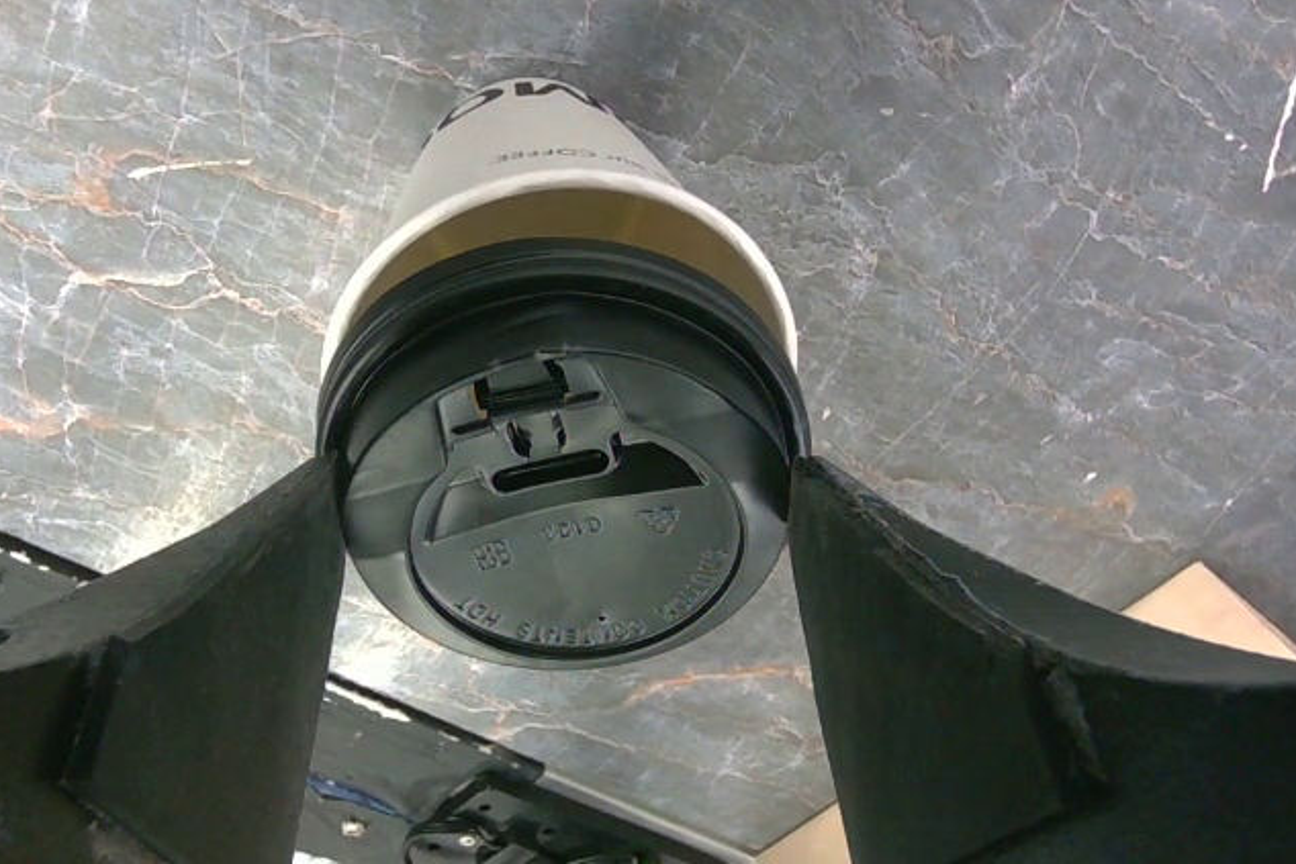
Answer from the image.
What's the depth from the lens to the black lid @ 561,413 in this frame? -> about 0.14 metres
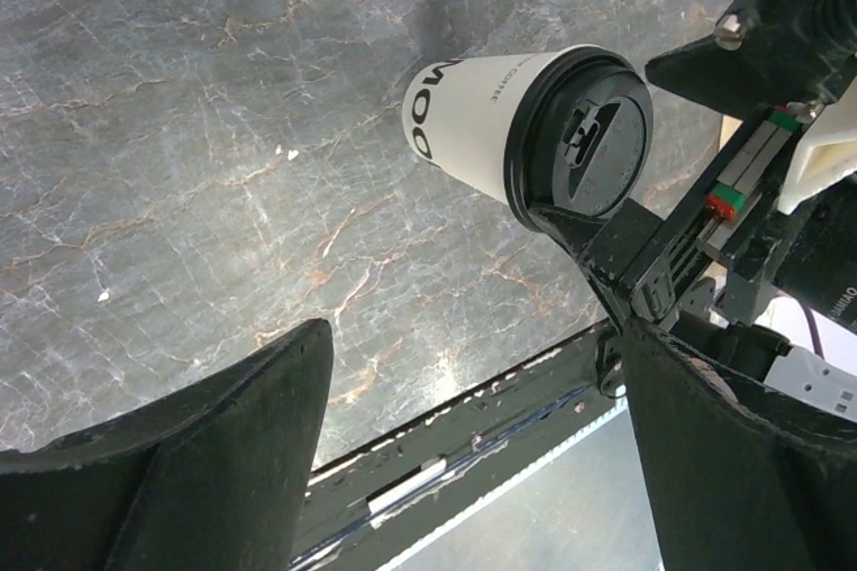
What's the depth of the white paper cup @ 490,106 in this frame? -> about 0.26 metres
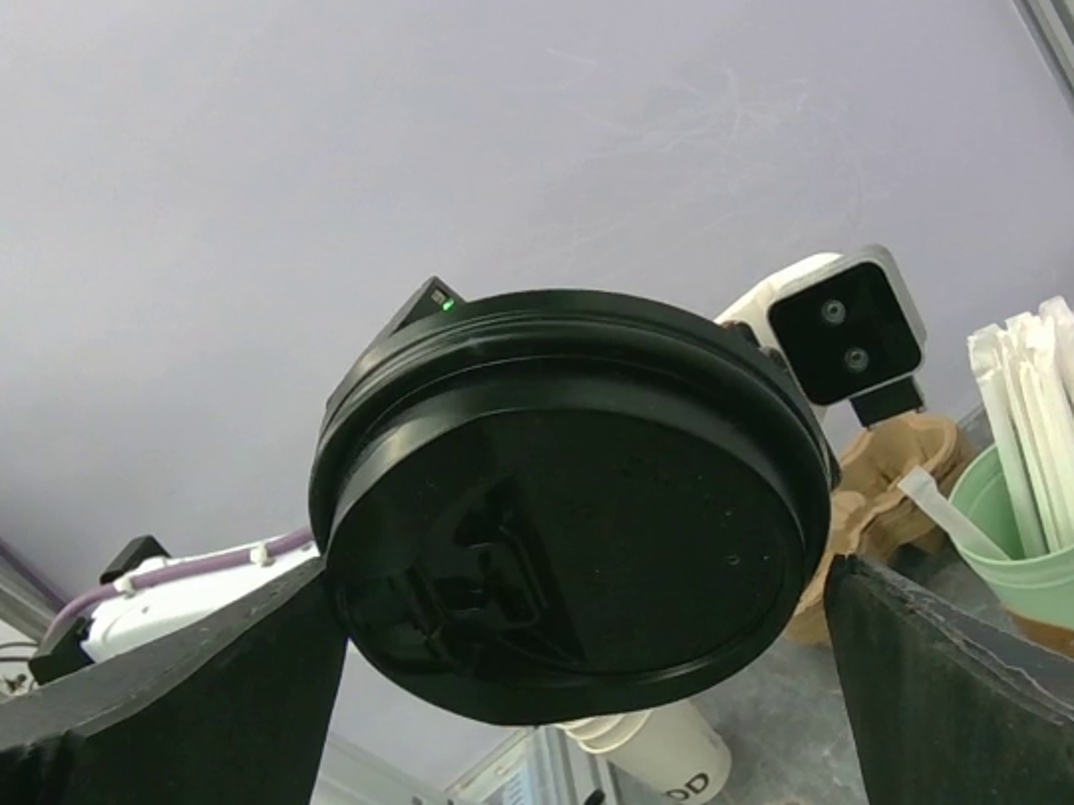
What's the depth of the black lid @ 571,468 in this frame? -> about 0.12 metres
